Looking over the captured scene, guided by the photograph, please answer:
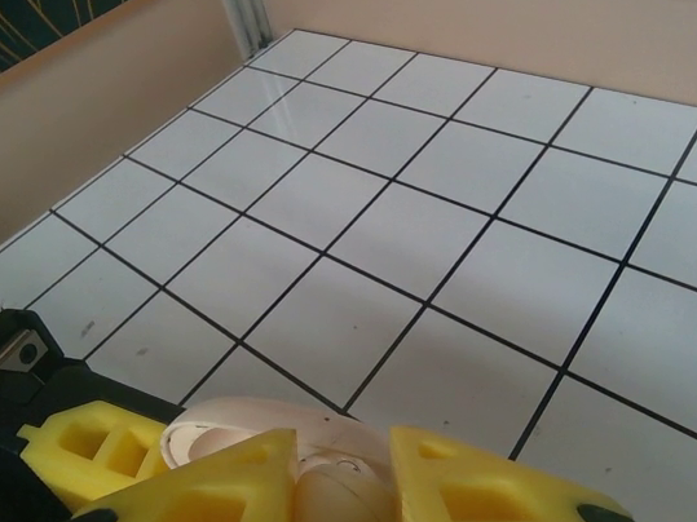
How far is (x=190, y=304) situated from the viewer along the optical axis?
412 millimetres

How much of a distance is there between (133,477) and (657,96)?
52.6 centimetres

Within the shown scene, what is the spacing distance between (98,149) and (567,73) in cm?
54.2

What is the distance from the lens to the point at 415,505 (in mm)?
63

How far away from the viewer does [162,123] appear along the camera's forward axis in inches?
24.21

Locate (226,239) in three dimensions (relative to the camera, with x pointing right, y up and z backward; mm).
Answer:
(-109, 19, -454)

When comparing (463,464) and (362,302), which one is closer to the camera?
(463,464)

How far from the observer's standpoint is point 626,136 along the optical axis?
1.472 feet

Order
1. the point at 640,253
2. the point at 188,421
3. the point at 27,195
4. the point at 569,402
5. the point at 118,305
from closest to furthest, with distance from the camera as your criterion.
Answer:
1. the point at 188,421
2. the point at 569,402
3. the point at 640,253
4. the point at 118,305
5. the point at 27,195

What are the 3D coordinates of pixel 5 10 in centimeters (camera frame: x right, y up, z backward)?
(-34.8, 25.4, -50.5)

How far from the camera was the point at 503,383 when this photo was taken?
32.3cm

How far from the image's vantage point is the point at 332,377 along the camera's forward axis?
13.64 inches

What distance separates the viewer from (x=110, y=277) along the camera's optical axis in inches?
17.67

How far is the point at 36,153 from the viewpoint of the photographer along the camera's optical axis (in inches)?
22.51

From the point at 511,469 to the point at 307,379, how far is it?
0.942 feet

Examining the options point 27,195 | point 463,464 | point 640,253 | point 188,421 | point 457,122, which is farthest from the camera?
point 27,195

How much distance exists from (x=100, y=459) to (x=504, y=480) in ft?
0.30

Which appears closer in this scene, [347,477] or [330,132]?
[347,477]

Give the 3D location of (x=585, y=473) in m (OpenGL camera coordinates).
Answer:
(0.130, -0.117, -0.281)

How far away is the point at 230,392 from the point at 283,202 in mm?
191

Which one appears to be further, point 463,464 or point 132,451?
point 132,451

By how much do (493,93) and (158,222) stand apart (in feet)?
1.18

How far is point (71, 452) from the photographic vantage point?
11.5cm
